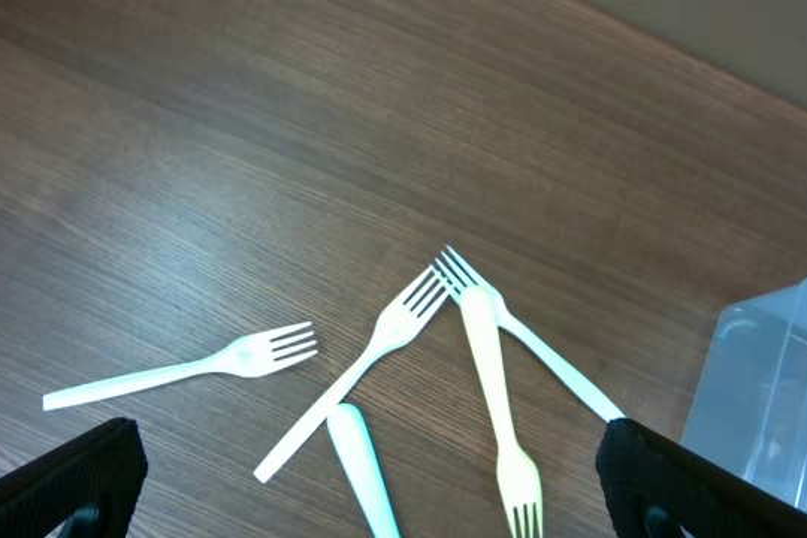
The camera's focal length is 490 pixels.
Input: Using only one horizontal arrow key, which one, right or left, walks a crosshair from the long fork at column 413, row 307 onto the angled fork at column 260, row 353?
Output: left
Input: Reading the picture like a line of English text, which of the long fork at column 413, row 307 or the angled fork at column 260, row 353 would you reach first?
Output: the angled fork
